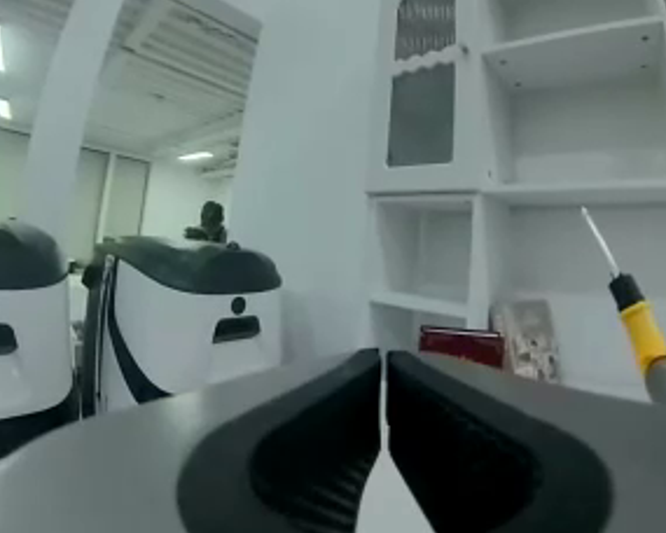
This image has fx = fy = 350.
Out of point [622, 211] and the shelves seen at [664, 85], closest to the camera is the shelves seen at [664, 85].
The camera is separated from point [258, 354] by 120.5 centimeters.
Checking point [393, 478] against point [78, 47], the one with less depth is point [393, 478].
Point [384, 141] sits 83.6 centimeters from the camera.
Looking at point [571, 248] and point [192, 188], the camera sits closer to point [571, 248].
